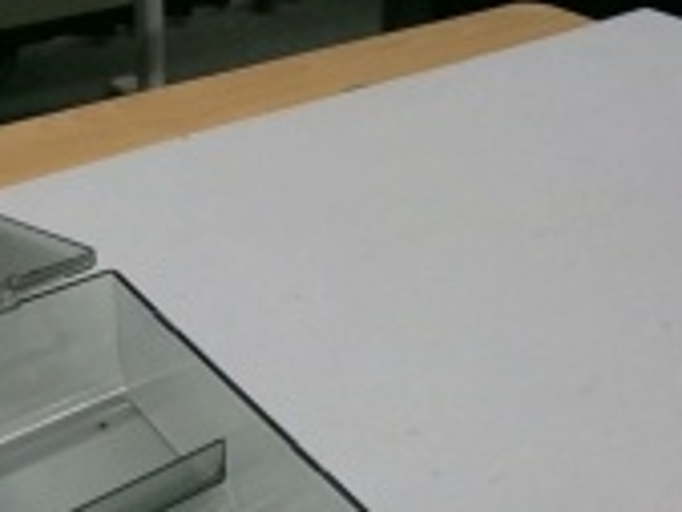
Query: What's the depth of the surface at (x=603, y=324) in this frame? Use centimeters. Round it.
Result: Looks like 34 centimeters.
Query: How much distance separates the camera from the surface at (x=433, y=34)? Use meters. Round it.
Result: The camera is 0.65 meters from the surface at (x=433, y=34).
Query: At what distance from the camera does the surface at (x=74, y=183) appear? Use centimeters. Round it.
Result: Around 39 centimeters.
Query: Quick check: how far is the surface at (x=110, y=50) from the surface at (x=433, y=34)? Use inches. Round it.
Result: approx 79 inches
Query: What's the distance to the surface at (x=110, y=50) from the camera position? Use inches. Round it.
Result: About 98 inches from the camera.
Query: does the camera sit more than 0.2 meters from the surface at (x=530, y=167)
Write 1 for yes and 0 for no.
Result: 1
